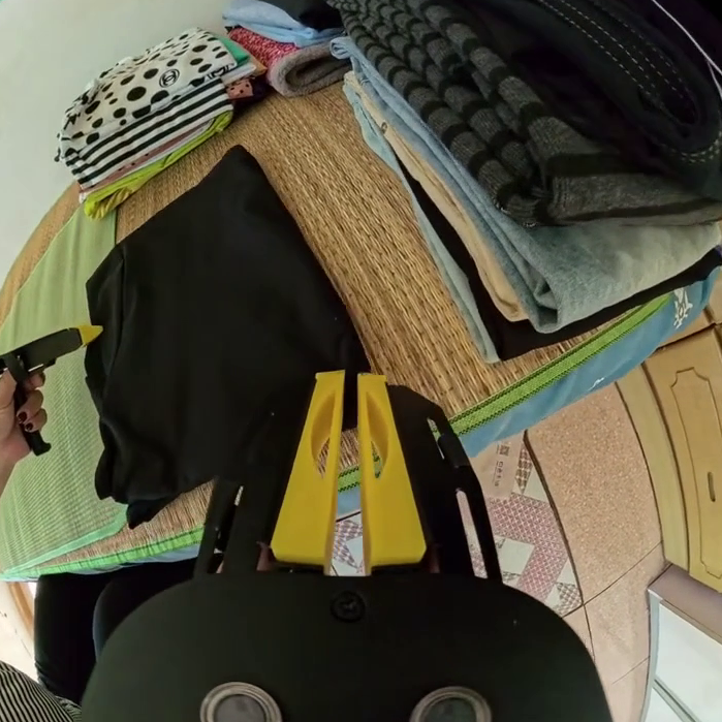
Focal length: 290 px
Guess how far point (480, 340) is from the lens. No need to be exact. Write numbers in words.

Twenty centimetres.

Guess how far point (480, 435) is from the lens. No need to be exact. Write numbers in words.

Twenty-one centimetres.

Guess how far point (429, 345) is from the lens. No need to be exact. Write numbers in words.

Twenty-one centimetres.

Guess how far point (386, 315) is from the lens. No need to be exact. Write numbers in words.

Twenty-two centimetres.

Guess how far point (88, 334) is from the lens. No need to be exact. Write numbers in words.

Twenty-five centimetres.

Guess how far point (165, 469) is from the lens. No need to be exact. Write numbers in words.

Twenty-one centimetres.

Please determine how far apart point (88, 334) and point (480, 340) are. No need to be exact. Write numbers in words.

Forty-one centimetres.

